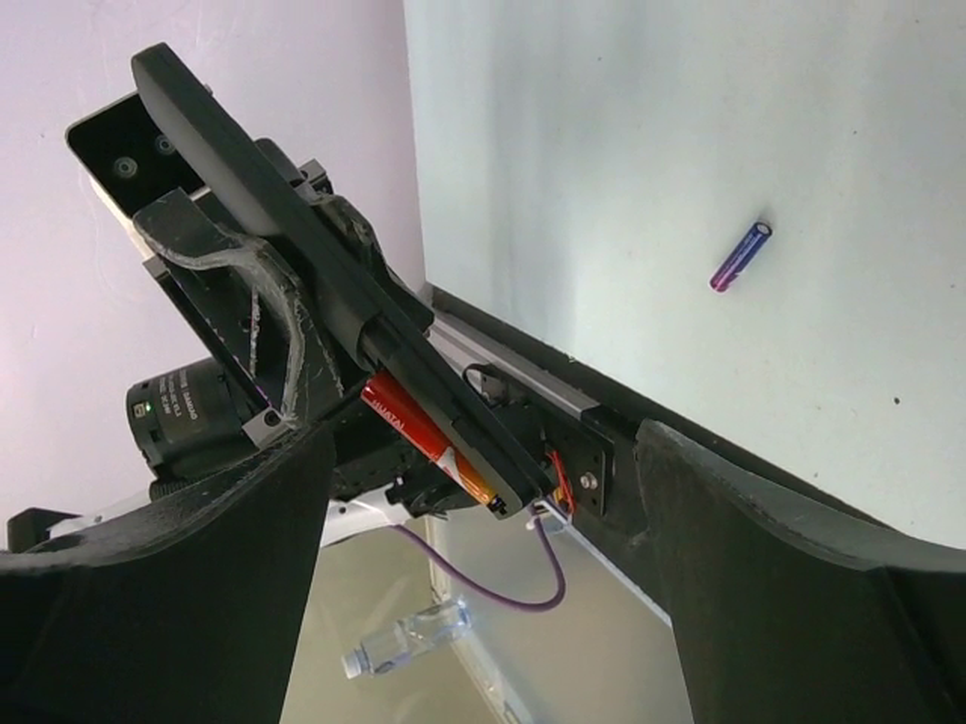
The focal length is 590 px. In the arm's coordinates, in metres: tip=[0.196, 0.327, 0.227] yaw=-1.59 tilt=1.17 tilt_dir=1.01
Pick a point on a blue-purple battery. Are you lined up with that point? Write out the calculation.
Blue-purple battery: pixel (759, 233)
Going straight down, the gripper lands at: (484, 432)
Error right in the picture ≈ -0.087 m (measured in the arm's xy plane; from this camera angle, the point appears right of the landing spot)
Error up in the picture ≈ 0.020 m
Picture right, in the arm's axes = (cos(yaw), sin(yaw)) = (cos(-1.59), sin(-1.59)) = (-0.019, -1.000)
Picture up, in the arm's axes = (-sin(yaw), cos(yaw)) = (1.000, -0.019)
Move = error right * picture right + error up * picture up = -0.087 * (-0.019, -1.000) + 0.020 * (1.000, -0.019) = (0.022, 0.087) m
Goal = tip + move = (0.196, 0.327) + (0.022, 0.087) = (0.218, 0.414) m
Distance to move = sqrt(0.022^2 + 0.087^2) = 0.090 m
Lined up (within 0.02 m)? 0.090 >= 0.02, so no
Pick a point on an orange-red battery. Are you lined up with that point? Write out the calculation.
Orange-red battery: pixel (384, 392)
Going straight down, the gripper lands at: (484, 432)
Error right in the picture ≈ -0.011 m
Error up in the picture ≈ 0.011 m
Picture right, in the arm's axes = (cos(yaw), sin(yaw)) = (cos(-1.59), sin(-1.59)) = (-0.019, -1.000)
Picture up, in the arm's axes = (-sin(yaw), cos(yaw)) = (1.000, -0.019)
Move = error right * picture right + error up * picture up = -0.011 * (-0.019, -1.000) + 0.011 * (1.000, -0.019) = (0.011, 0.011) m
Goal = tip + move = (0.196, 0.327) + (0.011, 0.011) = (0.207, 0.338) m
Distance to move = sqrt(0.011^2 + 0.011^2) = 0.016 m
Lined up (within 0.02 m)? 0.016 < 0.02, so yes
